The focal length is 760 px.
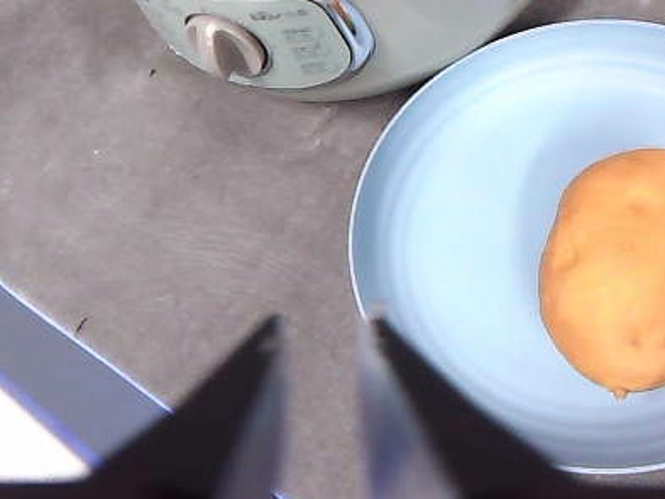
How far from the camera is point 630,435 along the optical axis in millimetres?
306

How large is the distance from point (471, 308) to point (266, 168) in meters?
0.138

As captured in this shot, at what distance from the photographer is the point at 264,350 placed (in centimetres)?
11.4

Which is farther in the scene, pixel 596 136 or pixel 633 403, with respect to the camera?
pixel 596 136

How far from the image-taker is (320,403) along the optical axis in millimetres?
361

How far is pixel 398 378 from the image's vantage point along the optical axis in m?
0.107

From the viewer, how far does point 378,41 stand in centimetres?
33.6

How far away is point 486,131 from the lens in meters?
0.372

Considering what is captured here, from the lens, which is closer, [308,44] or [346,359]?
[308,44]

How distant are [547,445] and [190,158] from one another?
24.3 cm

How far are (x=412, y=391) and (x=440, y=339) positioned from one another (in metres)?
0.248

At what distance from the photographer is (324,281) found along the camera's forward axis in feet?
1.247

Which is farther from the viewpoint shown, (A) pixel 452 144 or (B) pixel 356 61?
(A) pixel 452 144

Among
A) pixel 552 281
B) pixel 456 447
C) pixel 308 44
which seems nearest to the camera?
pixel 456 447

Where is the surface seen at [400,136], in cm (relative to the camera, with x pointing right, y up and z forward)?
(3.3, 5.6, 37.0)

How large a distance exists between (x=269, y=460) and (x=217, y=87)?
0.358 m

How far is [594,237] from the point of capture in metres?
0.284

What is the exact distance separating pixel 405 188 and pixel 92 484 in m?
0.320

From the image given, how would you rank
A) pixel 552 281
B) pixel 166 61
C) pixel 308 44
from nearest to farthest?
pixel 552 281 → pixel 308 44 → pixel 166 61

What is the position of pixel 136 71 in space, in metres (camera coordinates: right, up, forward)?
(-0.123, 0.111, 0.469)

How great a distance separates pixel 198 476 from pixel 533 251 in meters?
0.286

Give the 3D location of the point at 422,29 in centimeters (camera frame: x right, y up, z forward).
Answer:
(4.1, 10.0, 33.9)

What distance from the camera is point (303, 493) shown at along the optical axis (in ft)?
1.149
